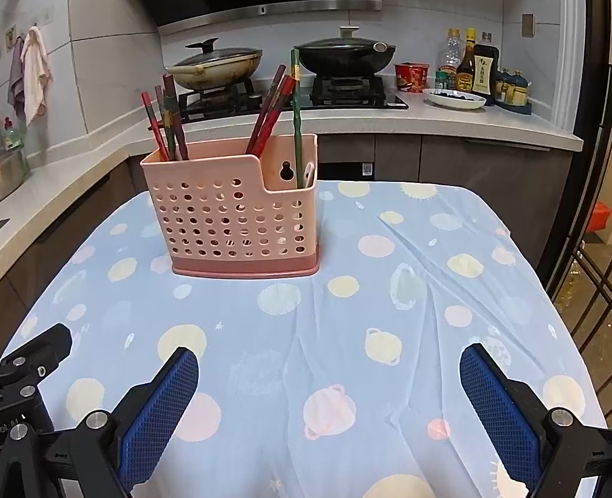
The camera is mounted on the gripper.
From the camera's point of view, is point (529, 345) more than 100 millimeters away?
Answer:
Yes.
What's the depth of point (412, 360) in this frame?
Answer:
263 millimeters.
what's the real distance point (489, 241) to point (529, 345)
Answer:
180 millimeters.
From where the camera sits, does point (442, 414) lie nearer than point (458, 28)?
Answer:
Yes.
